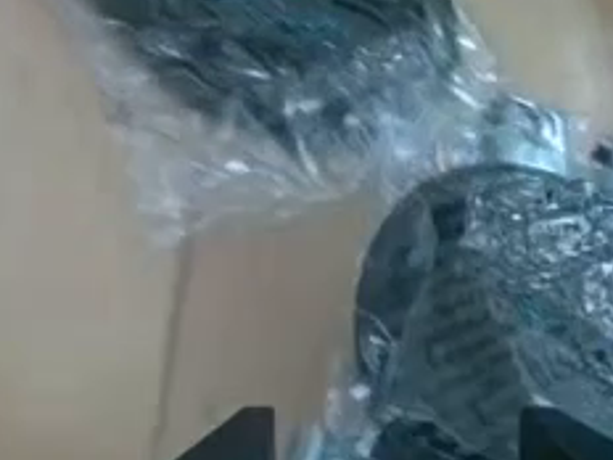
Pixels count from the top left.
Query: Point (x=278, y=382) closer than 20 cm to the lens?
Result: yes
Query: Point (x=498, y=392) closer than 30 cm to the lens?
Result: yes
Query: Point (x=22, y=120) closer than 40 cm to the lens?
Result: yes
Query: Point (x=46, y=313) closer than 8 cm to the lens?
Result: no
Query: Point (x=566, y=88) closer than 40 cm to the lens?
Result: yes
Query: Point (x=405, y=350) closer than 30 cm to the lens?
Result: yes
